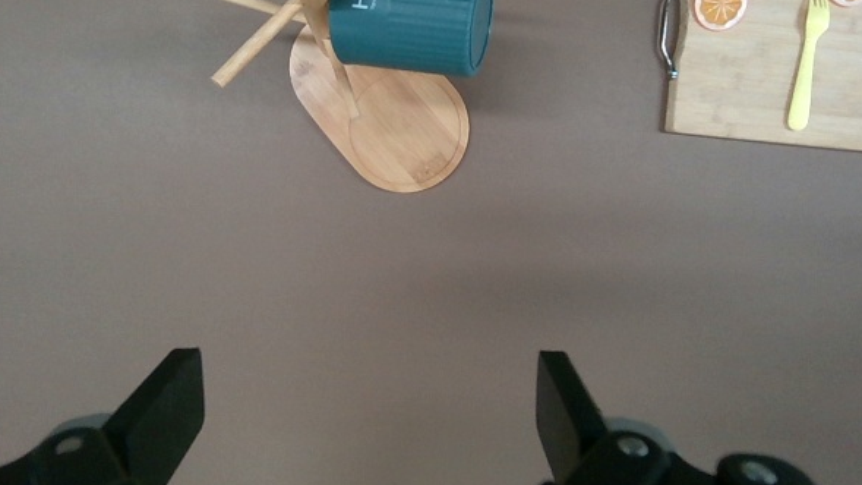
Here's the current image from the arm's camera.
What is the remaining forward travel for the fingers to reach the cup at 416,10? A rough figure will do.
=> 8 inches.
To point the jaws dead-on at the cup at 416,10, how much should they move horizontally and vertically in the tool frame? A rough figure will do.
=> 1 inch right, 6 inches up.
